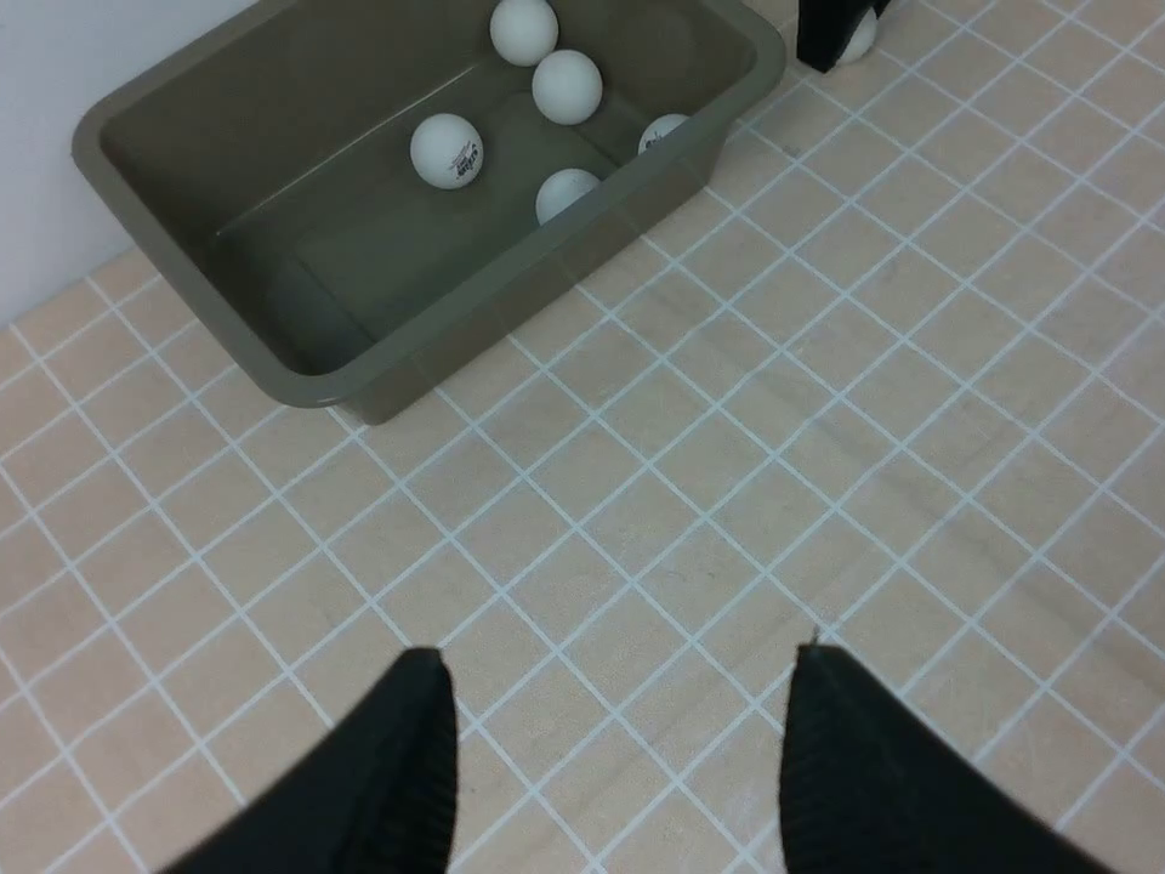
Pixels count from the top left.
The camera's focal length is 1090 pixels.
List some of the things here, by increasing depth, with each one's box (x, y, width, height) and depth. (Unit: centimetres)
white ball: [535, 168, 64, 57], 57.4 cm
white ball: [410, 113, 74, 76], 59.2 cm
white ball: [532, 50, 71, 75], 60.8 cm
dark green plastic bin: [73, 0, 712, 424], 61.8 cm

